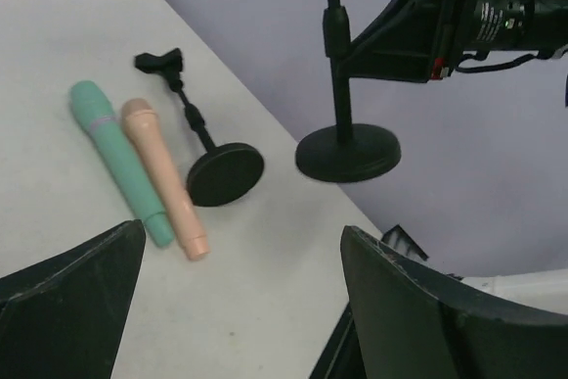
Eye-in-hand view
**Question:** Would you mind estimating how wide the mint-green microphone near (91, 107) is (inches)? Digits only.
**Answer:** 1.5

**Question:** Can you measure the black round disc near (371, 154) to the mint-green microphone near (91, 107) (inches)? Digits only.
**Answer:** 13.2

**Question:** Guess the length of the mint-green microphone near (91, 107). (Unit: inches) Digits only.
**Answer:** 9.1

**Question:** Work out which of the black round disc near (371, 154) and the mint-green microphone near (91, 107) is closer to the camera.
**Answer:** black round disc

